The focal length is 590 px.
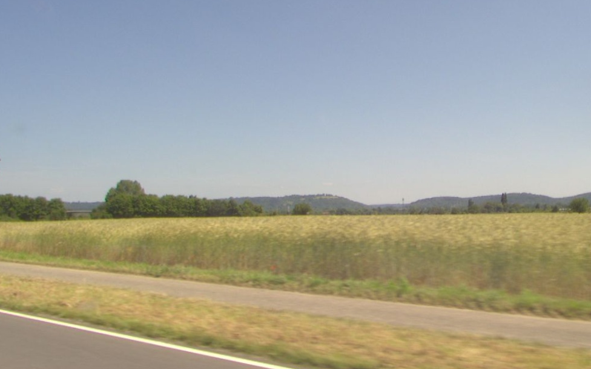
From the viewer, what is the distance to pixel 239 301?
12.1m

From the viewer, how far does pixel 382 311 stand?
1061 centimetres

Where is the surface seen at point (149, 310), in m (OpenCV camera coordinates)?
(-2.39, 2.03, 10.31)

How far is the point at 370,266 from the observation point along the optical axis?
48.8 ft

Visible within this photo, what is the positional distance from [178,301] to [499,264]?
6.84 meters

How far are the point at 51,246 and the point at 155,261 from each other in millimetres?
9631

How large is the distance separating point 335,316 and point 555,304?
156 inches

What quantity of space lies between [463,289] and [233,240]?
9.33 m

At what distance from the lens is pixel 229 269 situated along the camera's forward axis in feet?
54.6

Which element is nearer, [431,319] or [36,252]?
[431,319]

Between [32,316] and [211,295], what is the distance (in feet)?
12.3

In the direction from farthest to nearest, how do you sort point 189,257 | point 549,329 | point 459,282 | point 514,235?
point 189,257
point 514,235
point 459,282
point 549,329

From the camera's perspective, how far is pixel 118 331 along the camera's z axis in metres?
8.85

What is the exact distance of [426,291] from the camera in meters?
11.9

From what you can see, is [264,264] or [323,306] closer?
[323,306]

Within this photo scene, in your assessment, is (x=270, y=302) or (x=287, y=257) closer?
(x=270, y=302)

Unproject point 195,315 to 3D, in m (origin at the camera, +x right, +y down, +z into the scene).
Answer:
(-1.53, 1.99, 9.60)

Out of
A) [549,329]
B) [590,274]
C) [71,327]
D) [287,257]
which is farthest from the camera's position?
[287,257]

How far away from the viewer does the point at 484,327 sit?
8.74 meters

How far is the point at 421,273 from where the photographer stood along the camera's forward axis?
13.8 m

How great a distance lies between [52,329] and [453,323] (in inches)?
236

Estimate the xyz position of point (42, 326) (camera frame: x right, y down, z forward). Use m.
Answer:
(-3.70, 2.05, 9.44)

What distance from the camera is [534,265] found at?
1168 cm
